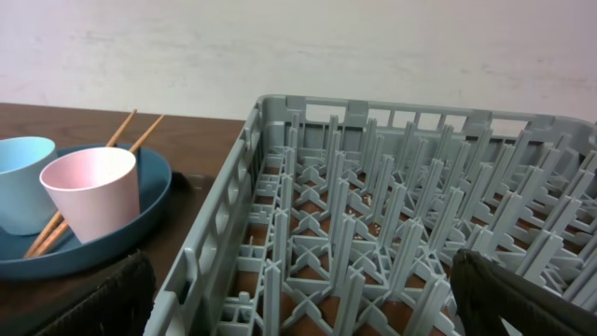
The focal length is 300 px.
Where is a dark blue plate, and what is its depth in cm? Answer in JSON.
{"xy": [71, 257], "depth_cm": 24.9}
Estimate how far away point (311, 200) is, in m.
0.382
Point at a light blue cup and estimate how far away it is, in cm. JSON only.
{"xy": [28, 152], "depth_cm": 31.3}
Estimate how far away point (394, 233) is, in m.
0.309
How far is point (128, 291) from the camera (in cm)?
8.3
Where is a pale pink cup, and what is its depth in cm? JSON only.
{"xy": [88, 178], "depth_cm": 30.2}
